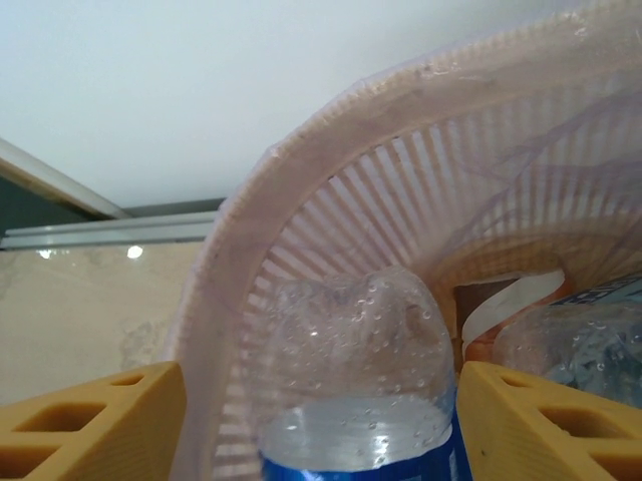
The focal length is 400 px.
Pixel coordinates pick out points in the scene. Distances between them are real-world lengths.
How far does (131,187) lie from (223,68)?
0.38m

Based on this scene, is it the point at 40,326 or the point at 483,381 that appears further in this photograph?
the point at 40,326

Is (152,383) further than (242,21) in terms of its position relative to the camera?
No

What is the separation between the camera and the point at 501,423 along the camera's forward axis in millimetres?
73

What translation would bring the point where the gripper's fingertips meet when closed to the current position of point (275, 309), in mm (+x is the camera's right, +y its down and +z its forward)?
(-18, -6, 62)

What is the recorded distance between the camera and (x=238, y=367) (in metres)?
0.15

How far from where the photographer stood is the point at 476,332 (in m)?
0.18

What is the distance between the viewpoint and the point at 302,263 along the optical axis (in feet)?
0.53

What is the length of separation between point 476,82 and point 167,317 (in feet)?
1.62

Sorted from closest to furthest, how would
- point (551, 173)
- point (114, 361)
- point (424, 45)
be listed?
point (551, 173) < point (424, 45) < point (114, 361)

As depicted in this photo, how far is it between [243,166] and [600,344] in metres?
0.48

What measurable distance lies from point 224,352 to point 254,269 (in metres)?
0.03

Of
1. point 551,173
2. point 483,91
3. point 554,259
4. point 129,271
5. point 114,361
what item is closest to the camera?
point 483,91

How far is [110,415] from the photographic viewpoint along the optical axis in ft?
0.22

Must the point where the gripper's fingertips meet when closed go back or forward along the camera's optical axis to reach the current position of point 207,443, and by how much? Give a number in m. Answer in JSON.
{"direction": "forward", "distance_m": 0.038}

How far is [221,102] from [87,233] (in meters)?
0.40

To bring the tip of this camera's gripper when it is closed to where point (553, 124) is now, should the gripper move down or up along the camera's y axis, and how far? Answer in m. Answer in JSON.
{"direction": "up", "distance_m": 0.069}

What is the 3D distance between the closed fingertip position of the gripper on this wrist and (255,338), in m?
0.06

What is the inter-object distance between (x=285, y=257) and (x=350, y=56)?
258 millimetres

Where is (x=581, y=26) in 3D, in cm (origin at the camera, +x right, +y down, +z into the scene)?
(6.5, -5.2, 9.7)

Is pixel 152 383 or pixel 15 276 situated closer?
pixel 152 383

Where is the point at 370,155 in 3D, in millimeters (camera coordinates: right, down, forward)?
(18, -29, 139)

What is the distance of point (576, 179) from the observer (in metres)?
0.15

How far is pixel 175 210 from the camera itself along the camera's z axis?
686 mm

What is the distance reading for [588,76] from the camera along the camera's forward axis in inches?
4.12

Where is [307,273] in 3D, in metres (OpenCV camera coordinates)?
(-0.005, 0.015, 0.166)

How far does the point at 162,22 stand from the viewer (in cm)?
34.6
